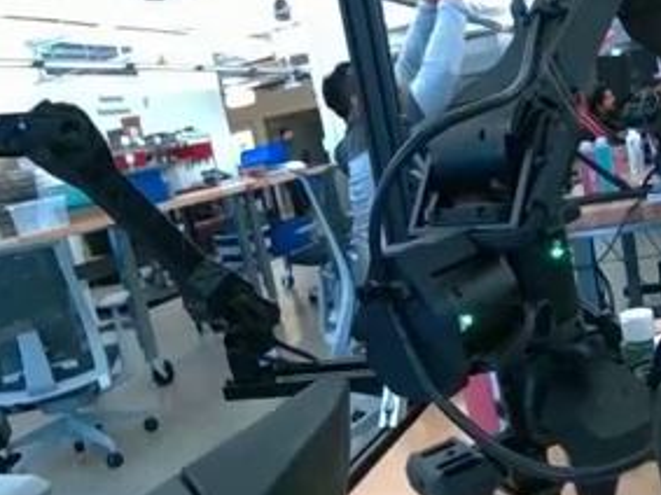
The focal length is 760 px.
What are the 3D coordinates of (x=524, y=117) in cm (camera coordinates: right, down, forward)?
(10.1, -6.7, 38.5)

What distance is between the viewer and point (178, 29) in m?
5.312

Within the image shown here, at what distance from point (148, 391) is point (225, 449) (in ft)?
13.852

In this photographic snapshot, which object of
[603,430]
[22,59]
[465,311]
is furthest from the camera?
[22,59]

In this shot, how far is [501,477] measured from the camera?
1.284 ft

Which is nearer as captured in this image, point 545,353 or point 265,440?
point 265,440

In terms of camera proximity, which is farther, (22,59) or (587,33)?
(22,59)

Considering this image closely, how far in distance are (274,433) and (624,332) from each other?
0.549m

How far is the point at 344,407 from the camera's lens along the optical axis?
0.098 m

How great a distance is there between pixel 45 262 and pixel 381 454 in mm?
3050

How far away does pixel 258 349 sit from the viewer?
0.950 metres

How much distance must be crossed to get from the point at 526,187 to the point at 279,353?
62.6cm

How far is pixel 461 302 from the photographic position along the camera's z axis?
1.157ft

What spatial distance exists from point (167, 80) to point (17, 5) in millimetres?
943

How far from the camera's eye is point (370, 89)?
79.2 centimetres

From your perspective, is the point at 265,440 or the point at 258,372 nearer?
the point at 265,440

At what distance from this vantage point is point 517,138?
1.267ft

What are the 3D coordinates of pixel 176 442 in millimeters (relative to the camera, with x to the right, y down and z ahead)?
(-672, 872, 3465)

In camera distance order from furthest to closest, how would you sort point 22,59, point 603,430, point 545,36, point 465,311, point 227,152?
point 227,152 > point 22,59 > point 545,36 > point 603,430 > point 465,311

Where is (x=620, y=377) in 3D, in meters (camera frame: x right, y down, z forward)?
(0.155, 0.070, 0.387)

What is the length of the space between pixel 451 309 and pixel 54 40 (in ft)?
17.152

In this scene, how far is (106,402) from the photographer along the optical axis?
12.685 ft

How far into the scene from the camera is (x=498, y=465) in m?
0.387
